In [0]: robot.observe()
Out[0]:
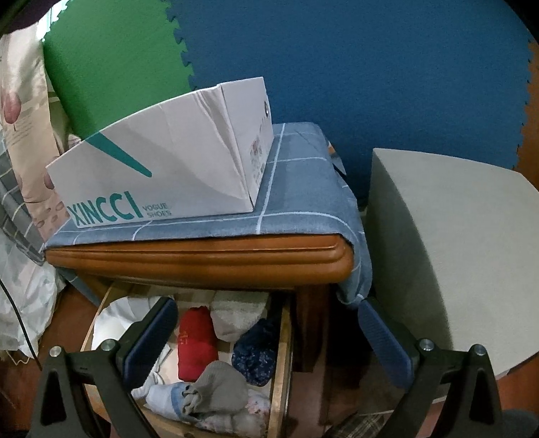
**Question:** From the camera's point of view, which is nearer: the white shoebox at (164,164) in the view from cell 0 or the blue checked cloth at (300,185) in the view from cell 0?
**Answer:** The white shoebox.

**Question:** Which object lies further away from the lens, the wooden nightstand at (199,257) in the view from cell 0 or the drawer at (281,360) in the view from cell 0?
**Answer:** The drawer.

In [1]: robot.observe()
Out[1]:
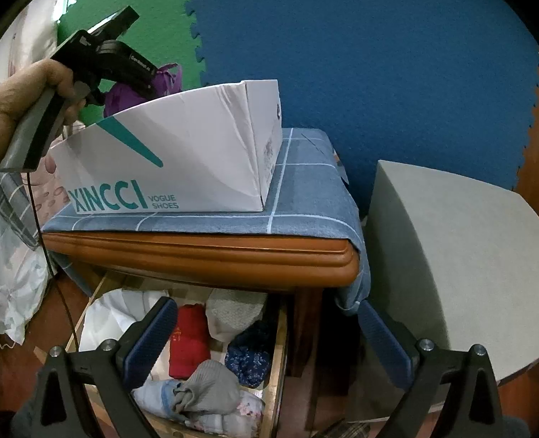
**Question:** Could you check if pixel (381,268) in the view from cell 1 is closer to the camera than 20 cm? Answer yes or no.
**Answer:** No.

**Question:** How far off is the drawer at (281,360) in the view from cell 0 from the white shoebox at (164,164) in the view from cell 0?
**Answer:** 24.2 cm.

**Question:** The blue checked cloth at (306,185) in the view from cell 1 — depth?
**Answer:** 23.2 cm.

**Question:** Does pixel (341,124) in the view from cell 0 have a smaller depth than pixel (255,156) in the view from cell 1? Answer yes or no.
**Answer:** No.

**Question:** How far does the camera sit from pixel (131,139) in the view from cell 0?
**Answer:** 15.4 cm.

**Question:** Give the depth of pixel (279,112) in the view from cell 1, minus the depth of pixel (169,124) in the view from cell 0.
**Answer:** 17.1 cm.

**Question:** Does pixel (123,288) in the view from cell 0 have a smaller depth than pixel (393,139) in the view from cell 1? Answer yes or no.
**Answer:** Yes.

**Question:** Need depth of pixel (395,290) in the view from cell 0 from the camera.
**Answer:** 24.6 cm.

